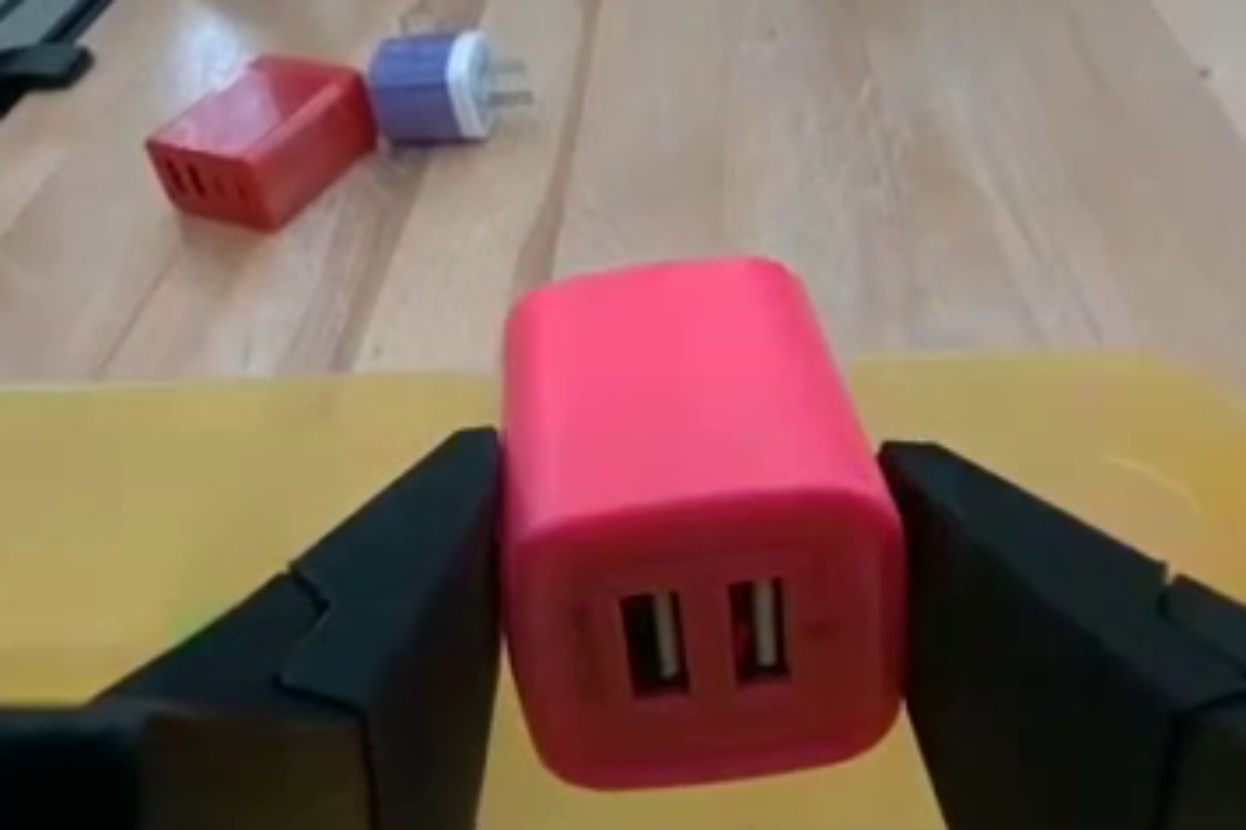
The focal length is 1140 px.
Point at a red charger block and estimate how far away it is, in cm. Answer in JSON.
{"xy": [698, 516], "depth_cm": 8.3}
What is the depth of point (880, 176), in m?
0.32
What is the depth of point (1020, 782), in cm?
7.6
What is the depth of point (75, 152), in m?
0.40
